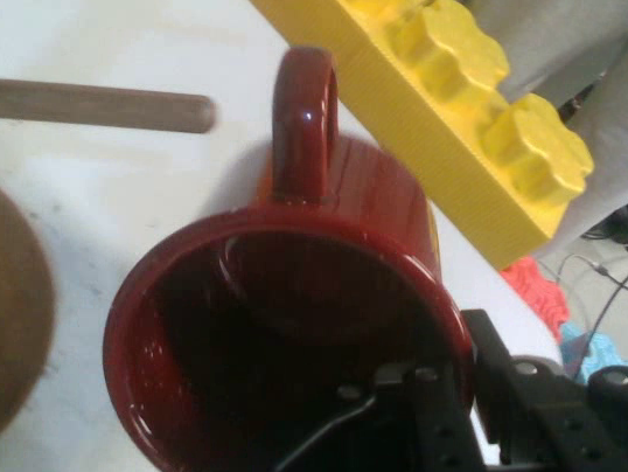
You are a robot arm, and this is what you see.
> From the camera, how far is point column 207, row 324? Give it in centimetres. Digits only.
21.4
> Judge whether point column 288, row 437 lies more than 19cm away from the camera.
no
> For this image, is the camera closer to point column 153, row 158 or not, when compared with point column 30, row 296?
no
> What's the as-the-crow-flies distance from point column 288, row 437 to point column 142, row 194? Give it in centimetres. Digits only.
24.6
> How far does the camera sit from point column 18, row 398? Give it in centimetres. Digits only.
25.8
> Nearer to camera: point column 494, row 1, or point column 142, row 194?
point column 142, row 194
